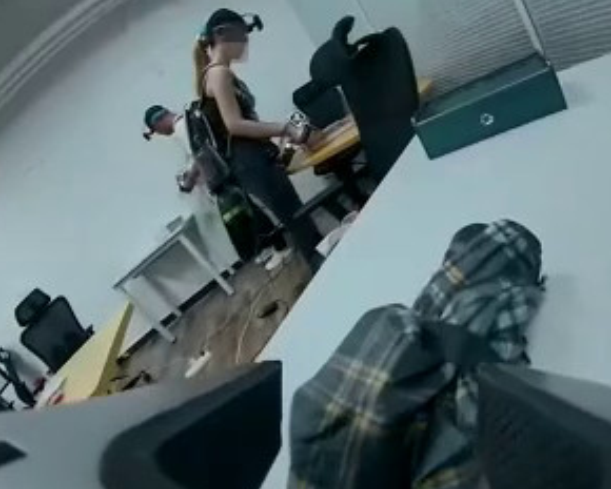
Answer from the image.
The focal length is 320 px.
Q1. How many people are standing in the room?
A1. Two people

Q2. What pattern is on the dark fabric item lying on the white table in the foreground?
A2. Plaid

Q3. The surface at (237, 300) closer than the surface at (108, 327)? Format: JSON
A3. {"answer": false}

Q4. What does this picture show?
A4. A tilted view of a room where two people wearing caps stand near desks, with a crumpled dark cloth item and a green box on a white table in front.

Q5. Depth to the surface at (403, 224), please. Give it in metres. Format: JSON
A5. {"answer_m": 0.38}

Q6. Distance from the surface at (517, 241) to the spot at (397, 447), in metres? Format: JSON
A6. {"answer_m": 0.14}

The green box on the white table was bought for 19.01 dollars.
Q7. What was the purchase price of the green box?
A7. 19.01 dollars

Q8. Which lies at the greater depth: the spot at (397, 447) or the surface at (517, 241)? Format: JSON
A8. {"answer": "surface at (517, 241)"}

